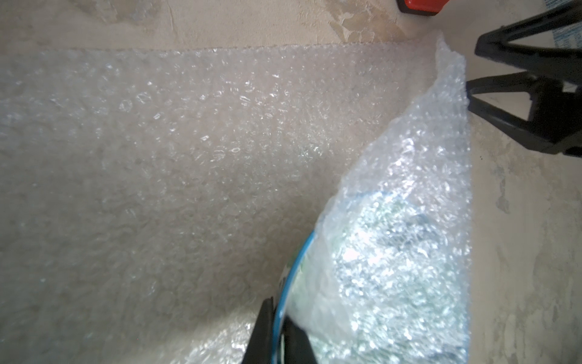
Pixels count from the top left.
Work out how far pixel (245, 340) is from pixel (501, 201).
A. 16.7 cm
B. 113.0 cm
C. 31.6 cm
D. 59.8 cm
C
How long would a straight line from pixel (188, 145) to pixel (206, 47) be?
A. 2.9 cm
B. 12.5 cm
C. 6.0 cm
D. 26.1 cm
C
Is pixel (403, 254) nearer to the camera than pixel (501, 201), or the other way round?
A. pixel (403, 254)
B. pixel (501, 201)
A
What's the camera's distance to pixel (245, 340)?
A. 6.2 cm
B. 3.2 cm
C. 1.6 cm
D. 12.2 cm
D
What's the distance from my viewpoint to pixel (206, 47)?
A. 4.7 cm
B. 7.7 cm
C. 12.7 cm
C
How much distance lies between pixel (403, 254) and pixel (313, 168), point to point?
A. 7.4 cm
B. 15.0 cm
A
